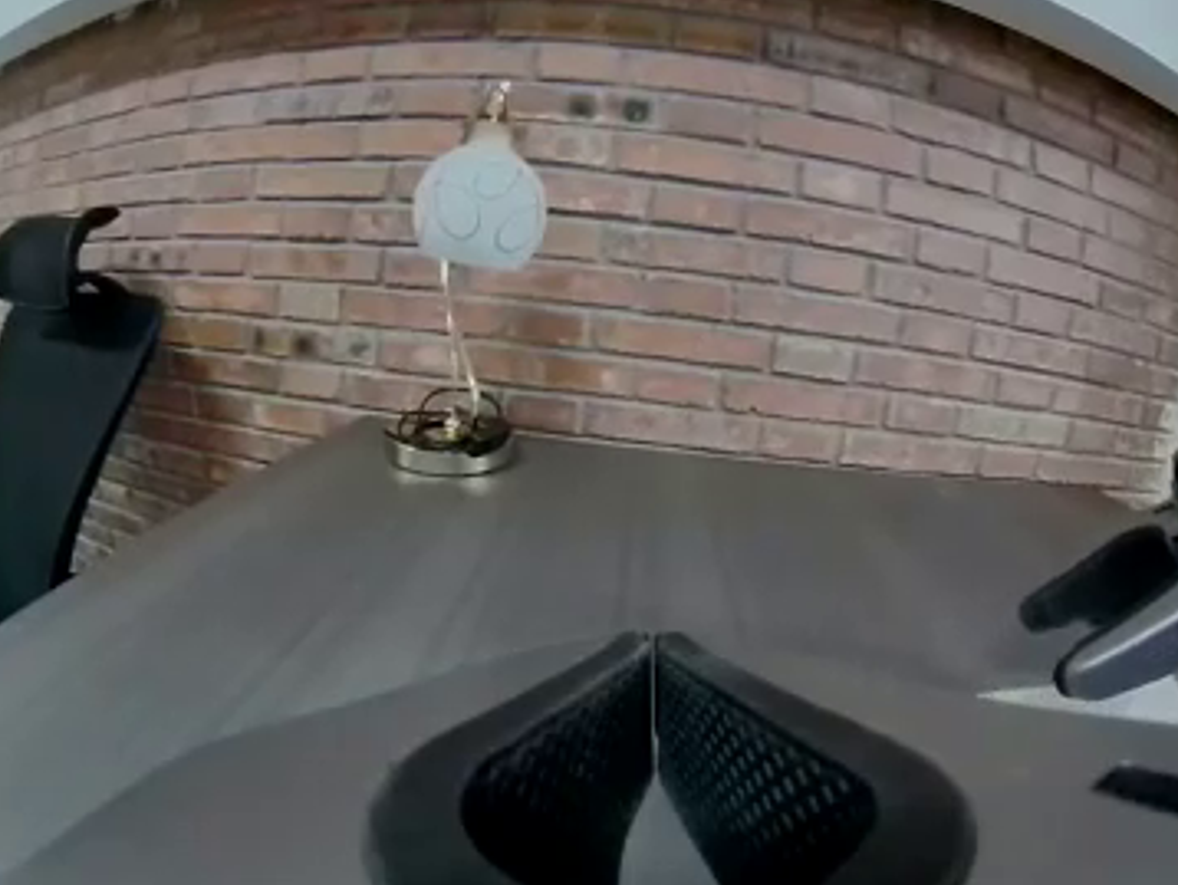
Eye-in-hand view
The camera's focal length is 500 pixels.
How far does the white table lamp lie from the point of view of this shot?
around 41.6 centimetres
